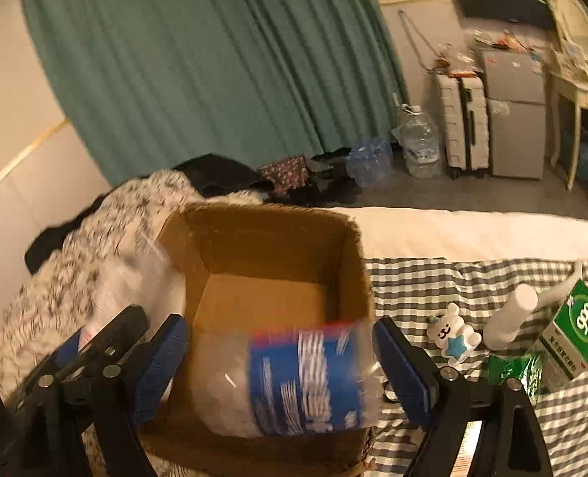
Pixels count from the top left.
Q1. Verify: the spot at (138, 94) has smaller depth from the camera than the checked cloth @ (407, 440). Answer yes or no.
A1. no

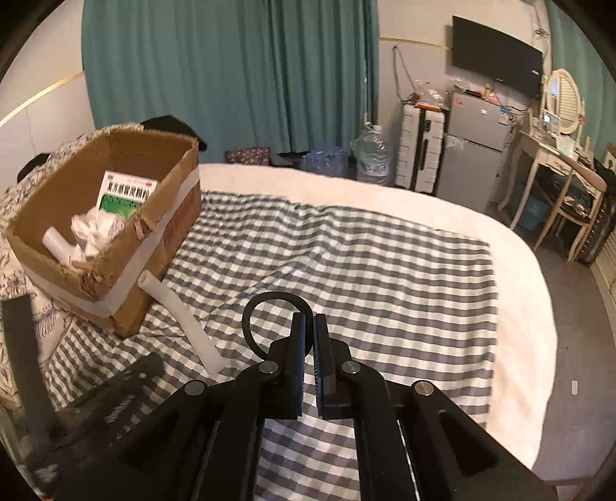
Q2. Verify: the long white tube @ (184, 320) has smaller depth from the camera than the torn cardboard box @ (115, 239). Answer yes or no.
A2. no

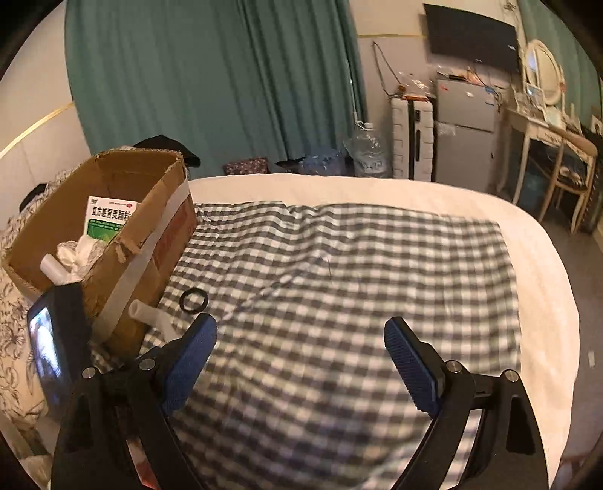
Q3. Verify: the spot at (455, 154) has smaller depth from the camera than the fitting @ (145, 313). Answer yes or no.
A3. no

